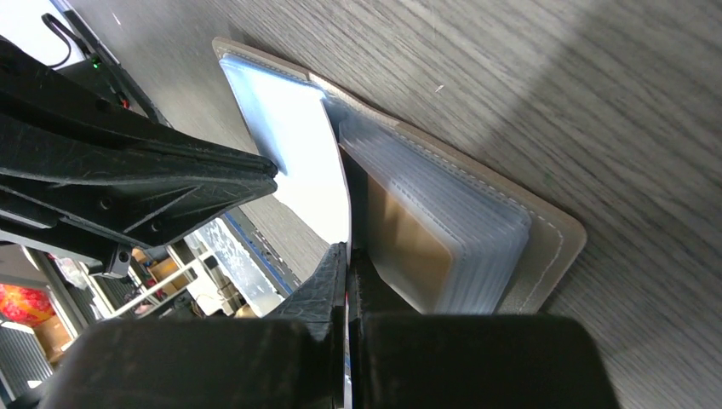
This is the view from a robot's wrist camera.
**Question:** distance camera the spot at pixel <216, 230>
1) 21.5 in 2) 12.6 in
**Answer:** 1

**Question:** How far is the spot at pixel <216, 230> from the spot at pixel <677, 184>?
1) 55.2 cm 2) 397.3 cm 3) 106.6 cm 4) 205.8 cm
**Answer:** 1

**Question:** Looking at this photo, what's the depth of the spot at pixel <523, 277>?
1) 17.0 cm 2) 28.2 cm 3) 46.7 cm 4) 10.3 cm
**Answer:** 4

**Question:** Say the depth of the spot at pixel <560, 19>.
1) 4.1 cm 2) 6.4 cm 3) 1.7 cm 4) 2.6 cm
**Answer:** 2

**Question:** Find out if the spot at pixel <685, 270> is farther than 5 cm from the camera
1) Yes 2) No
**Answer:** 1

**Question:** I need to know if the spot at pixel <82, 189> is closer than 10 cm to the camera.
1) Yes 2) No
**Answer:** 2

